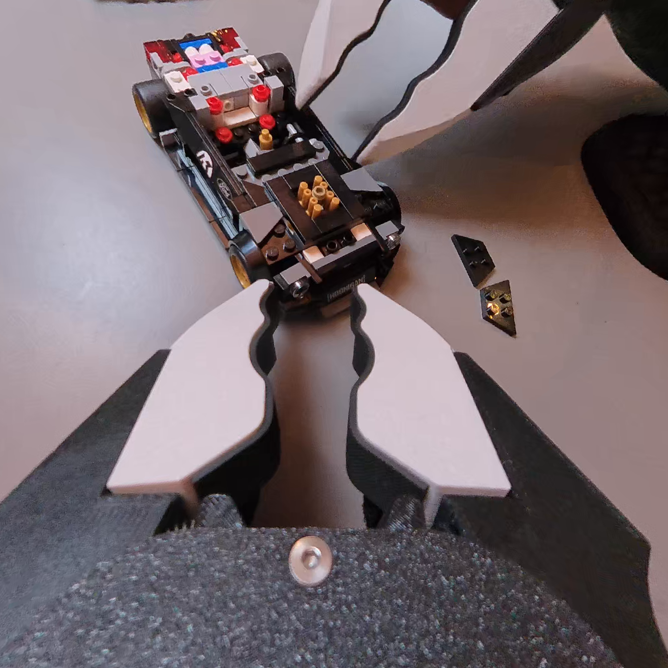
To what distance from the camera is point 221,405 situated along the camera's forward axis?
3.02 inches

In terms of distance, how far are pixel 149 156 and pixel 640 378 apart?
0.914 feet

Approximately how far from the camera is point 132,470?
0.209ft

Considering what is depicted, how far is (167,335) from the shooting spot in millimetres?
146

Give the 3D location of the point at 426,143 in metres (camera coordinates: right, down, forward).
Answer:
(0.056, -0.119, 0.218)

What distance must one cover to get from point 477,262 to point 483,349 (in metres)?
0.05

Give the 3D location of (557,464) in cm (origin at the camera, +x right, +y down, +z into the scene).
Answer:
(4.1, 2.4, 7.0)

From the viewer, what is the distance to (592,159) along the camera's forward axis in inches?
9.46

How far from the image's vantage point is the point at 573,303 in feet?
0.67

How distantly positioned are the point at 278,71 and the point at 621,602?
218mm

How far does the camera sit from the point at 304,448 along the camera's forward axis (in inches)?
5.78

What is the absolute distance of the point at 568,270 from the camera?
21.2 centimetres

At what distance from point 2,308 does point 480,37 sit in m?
0.22

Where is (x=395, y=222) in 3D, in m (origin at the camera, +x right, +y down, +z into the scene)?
(0.027, -0.052, 0.161)

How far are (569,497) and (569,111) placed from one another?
0.31m

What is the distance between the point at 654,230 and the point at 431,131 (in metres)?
0.16

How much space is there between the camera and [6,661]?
4.1 cm

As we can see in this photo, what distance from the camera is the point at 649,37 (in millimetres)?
218
